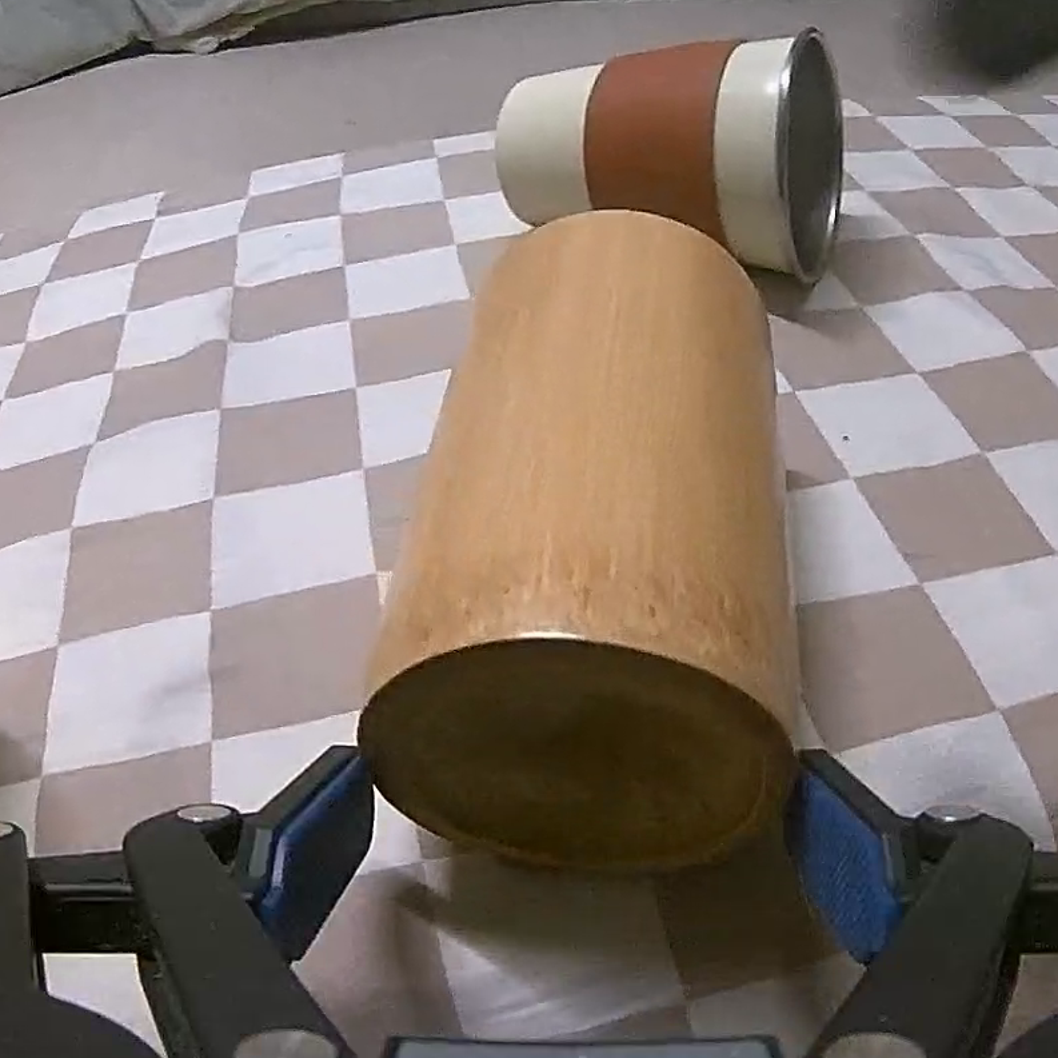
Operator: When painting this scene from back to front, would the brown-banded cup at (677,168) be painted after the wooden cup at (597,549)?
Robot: No.
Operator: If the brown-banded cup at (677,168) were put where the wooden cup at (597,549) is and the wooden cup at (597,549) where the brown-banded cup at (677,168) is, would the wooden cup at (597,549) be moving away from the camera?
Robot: Yes.
